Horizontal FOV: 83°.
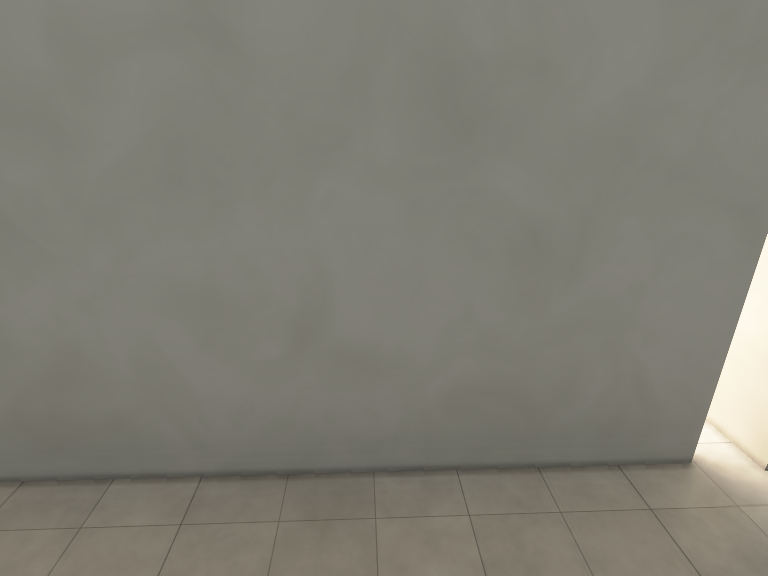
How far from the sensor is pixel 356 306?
4.667 ft

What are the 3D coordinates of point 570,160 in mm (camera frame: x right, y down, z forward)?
(550, -376, 1291)

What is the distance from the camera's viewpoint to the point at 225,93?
46.49 inches

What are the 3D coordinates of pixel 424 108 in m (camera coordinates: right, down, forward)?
(0.113, -0.500, 1.220)

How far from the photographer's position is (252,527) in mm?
1435

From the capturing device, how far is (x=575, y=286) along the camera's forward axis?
1.437 m

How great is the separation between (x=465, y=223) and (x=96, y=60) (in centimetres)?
109.1

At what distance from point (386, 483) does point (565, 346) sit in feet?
2.673

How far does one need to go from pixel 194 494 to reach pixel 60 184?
110.3 centimetres

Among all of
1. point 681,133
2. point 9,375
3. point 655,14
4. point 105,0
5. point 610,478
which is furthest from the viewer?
point 610,478

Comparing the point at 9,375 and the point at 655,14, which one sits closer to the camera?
the point at 655,14

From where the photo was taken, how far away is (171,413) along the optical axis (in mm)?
1531

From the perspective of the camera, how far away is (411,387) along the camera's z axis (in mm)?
1544

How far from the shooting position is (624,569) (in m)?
1.318

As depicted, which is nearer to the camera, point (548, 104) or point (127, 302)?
point (548, 104)

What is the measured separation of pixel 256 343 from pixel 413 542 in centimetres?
81.3

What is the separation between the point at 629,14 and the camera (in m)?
1.163

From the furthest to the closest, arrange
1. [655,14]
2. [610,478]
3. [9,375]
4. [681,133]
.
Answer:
[610,478]
[9,375]
[681,133]
[655,14]

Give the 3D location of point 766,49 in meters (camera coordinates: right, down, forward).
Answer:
(1.058, -0.659, 1.211)

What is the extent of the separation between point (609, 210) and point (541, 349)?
504 millimetres

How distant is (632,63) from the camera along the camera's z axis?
3.957ft

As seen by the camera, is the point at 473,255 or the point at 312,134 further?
the point at 473,255

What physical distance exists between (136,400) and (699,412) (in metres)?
2.045
